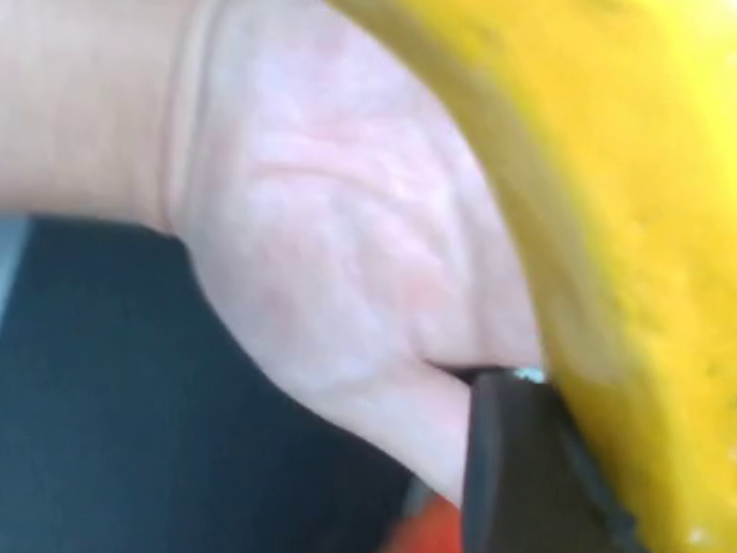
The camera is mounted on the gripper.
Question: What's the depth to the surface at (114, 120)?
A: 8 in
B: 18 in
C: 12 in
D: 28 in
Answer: A

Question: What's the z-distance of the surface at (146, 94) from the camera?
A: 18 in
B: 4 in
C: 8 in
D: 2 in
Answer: C

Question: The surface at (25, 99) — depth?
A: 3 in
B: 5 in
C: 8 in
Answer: C

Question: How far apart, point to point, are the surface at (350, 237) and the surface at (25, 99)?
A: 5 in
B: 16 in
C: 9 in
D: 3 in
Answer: D

